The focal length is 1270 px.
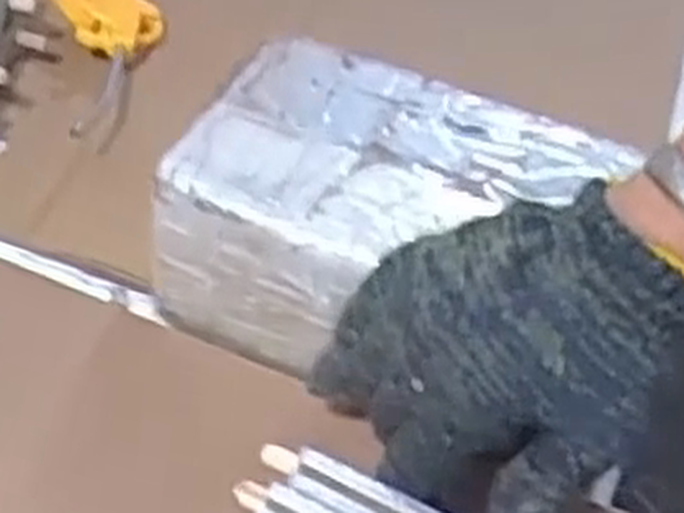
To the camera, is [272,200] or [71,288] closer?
[272,200]

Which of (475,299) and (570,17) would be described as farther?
(570,17)

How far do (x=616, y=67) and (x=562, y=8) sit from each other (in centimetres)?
14.4

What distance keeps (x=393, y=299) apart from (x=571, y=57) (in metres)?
0.763

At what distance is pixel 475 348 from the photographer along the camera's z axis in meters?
0.451

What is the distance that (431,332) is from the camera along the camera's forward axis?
0.459 metres

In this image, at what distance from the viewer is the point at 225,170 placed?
543mm

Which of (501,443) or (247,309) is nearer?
(501,443)

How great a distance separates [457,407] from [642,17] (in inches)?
30.10

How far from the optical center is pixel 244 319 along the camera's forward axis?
0.577 m

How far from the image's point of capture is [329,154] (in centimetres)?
55.9

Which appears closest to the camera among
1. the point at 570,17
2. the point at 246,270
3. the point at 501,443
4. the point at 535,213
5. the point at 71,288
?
the point at 501,443

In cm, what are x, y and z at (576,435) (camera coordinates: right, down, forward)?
(8.1, 6.2, 45.4)

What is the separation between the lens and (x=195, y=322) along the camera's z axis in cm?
59.4

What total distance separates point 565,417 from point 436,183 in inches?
5.56

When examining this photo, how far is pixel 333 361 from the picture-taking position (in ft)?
1.724

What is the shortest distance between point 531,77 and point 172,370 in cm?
73.3

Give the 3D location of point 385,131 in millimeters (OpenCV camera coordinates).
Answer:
(19, -56, 576)

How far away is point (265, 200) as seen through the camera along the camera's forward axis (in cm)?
54.3

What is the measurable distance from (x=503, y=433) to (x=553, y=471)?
0.026 meters

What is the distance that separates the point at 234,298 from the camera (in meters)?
0.571

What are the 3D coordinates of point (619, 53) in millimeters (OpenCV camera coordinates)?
(253, -187, 1196)

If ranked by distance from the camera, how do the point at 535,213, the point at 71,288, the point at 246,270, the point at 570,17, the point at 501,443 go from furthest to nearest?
the point at 570,17
the point at 71,288
the point at 246,270
the point at 535,213
the point at 501,443
